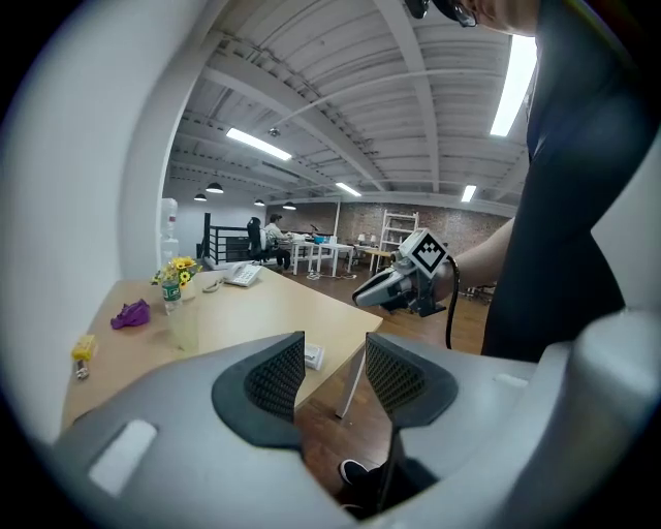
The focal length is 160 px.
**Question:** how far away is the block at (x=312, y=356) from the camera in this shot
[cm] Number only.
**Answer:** 36.1

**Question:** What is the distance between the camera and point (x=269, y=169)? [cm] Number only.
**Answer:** 392.7

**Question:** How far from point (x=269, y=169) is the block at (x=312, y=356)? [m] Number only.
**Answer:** 4.912

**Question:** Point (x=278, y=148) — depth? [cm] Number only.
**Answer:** 219.6

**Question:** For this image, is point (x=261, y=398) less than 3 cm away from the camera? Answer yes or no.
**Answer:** No

